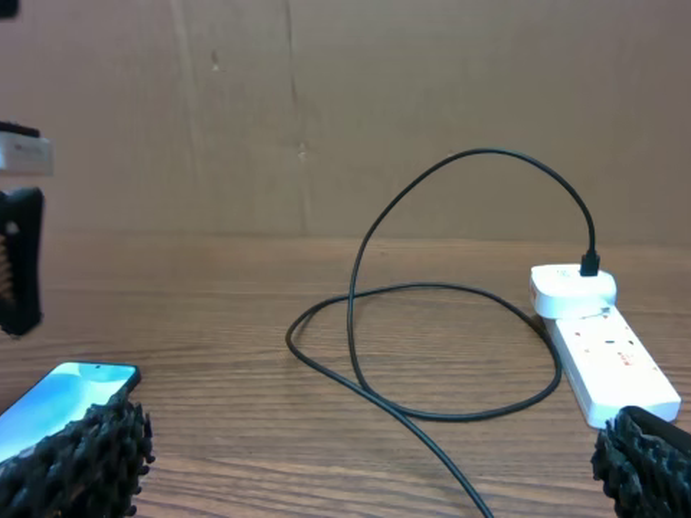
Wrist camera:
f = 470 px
Q1. For the phone located at (x=81, y=383), what's the left/right correction for the gripper, in cm? Tell me briefly.
A1. I'd say 24.3cm left.

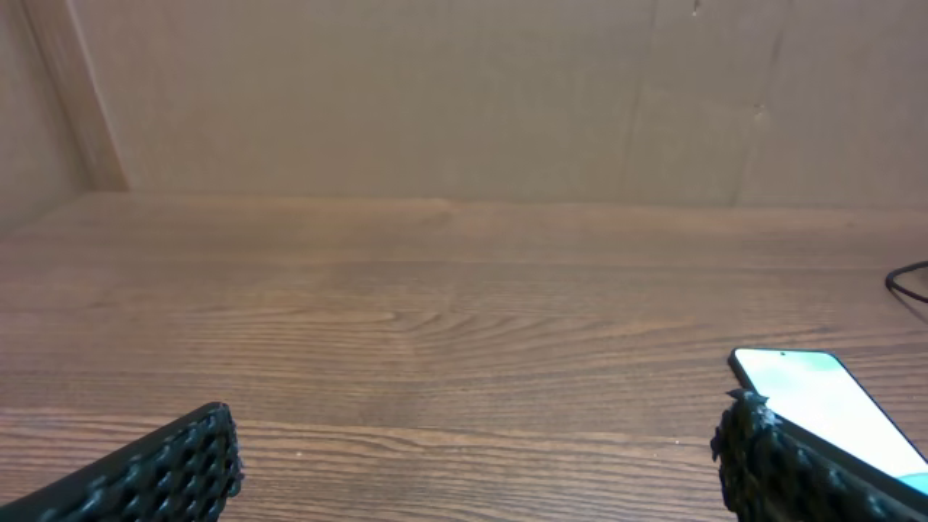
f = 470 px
Q2. For the phone located at (x=809, y=389), what's the left/right correction for the gripper, in cm? Tell me briefly.
A2. I'd say 23.0cm right.

